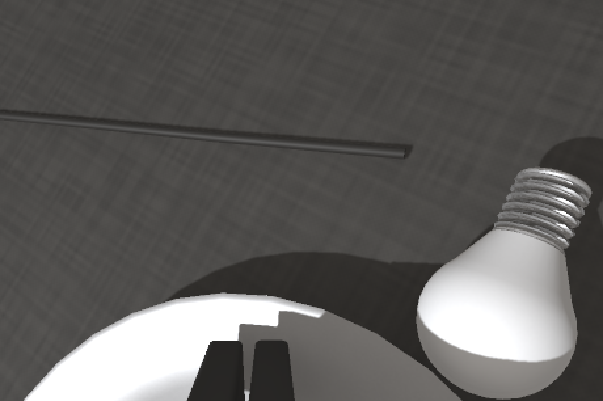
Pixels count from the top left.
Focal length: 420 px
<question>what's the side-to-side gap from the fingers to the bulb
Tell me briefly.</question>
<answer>2.2 in right or so.</answer>
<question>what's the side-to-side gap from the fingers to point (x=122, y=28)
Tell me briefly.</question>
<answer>2.3 in left or so.</answer>
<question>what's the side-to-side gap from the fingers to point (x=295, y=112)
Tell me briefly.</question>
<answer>0.5 in right or so.</answer>
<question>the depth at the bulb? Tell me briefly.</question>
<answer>About 3.4 in from the camera.</answer>
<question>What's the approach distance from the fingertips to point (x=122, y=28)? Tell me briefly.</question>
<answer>Around 4.3 in forward.</answer>
